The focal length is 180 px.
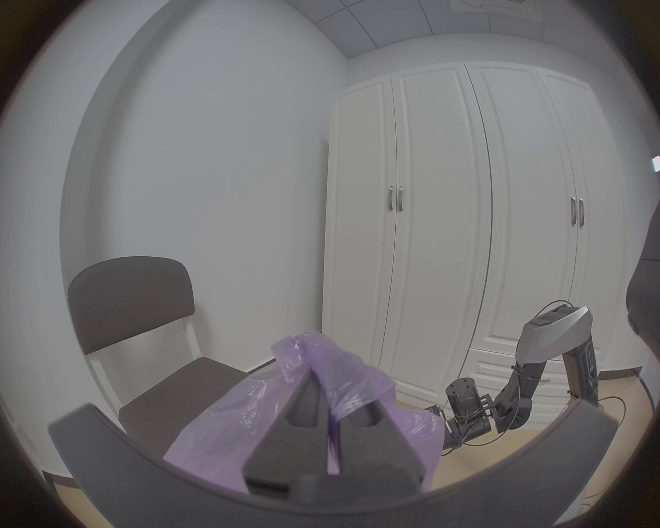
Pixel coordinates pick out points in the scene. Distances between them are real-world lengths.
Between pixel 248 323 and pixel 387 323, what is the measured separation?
0.717 meters

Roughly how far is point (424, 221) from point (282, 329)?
1.002m

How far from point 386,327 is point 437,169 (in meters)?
0.745

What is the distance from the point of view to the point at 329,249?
0.976 m

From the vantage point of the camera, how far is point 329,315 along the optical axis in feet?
3.341

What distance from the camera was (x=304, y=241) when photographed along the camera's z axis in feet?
3.837

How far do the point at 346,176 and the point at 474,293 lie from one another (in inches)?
31.71

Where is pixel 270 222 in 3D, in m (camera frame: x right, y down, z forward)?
(-0.333, -0.224, 0.933)

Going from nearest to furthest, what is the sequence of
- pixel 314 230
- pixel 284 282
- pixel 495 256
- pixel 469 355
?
pixel 495 256, pixel 469 355, pixel 284 282, pixel 314 230

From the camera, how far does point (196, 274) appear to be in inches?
25.45

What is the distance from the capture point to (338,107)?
33.12 inches

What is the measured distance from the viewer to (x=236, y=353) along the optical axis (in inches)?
32.33

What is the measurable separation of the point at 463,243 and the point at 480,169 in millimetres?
302

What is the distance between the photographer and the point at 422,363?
2.365 ft

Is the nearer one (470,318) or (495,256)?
(495,256)

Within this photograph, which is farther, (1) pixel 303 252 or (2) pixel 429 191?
(1) pixel 303 252

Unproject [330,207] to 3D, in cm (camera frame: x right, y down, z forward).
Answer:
(0.0, -30.9, 94.7)

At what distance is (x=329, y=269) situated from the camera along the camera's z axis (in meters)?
0.986

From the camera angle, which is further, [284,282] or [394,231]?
[284,282]

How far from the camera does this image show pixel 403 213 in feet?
2.382

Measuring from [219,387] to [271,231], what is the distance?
2.520ft

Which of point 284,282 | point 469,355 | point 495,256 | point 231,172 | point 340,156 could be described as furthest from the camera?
point 284,282

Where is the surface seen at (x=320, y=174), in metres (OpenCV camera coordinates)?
(-0.073, -0.651, 1.216)
